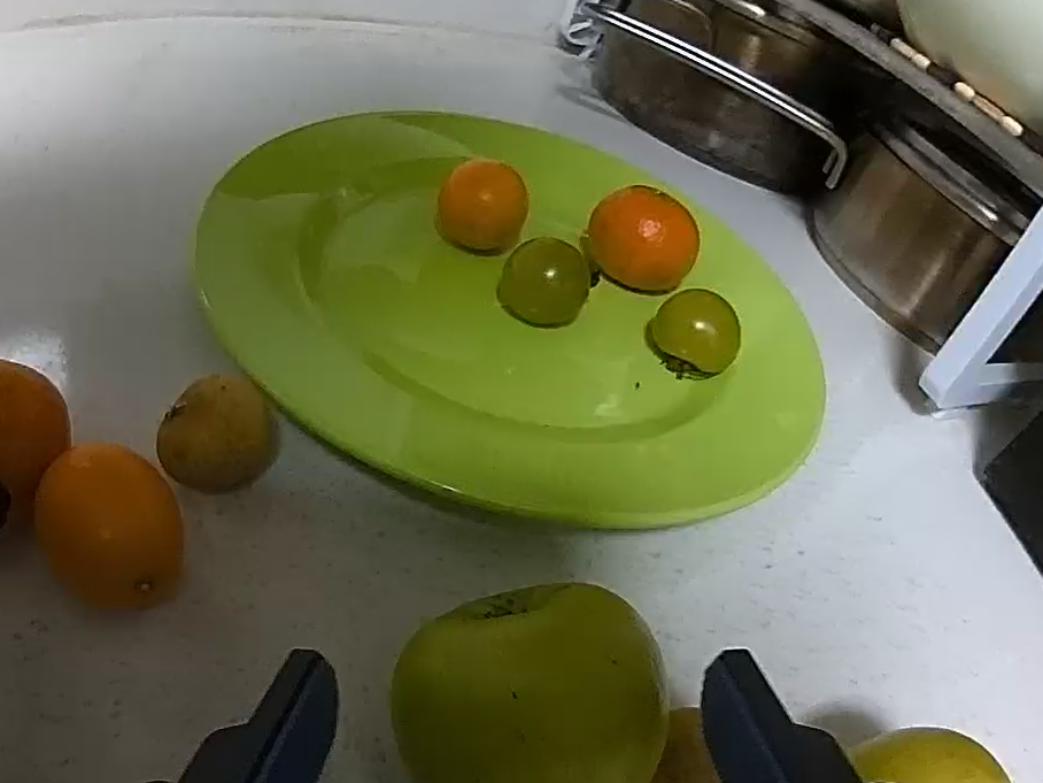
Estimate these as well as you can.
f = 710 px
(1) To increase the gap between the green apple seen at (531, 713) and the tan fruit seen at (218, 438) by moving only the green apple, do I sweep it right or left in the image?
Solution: right
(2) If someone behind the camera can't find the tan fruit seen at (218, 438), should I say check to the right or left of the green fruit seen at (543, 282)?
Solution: left
